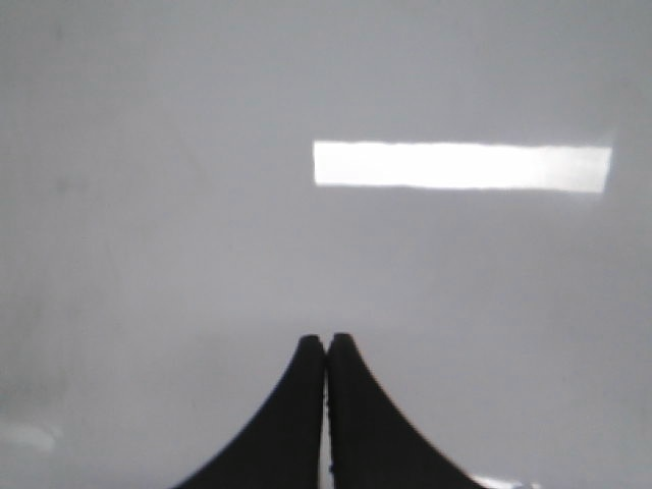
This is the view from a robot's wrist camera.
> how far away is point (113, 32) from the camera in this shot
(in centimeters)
about 25.9cm
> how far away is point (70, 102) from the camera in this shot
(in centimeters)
about 24.8cm
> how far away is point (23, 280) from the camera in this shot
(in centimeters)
about 22.0cm
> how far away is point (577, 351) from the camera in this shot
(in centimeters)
about 18.2cm
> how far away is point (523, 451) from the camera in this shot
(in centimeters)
about 17.4cm
